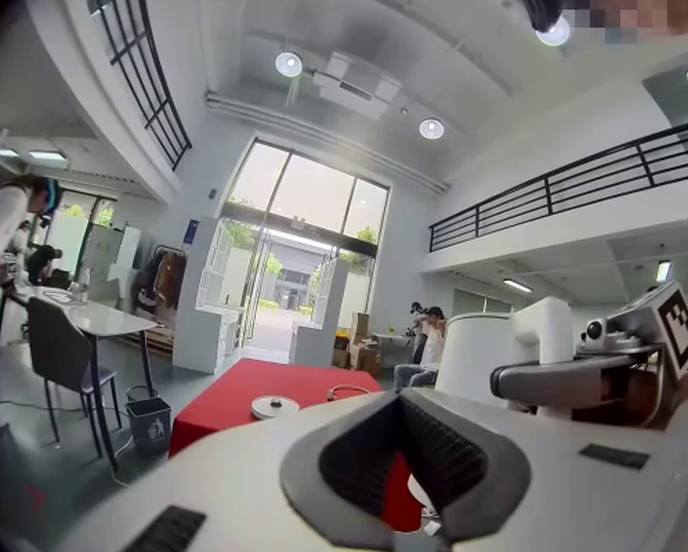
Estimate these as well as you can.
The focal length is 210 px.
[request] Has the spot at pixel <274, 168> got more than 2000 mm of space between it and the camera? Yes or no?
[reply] yes
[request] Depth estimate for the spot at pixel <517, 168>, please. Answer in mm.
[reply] 2562 mm
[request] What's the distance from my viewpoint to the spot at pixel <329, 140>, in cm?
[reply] 393.9 cm
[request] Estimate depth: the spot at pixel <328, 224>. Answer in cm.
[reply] 433.0 cm
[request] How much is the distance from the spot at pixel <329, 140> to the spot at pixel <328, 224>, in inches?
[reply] 68.7 in
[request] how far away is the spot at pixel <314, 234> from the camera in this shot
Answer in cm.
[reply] 420.5 cm
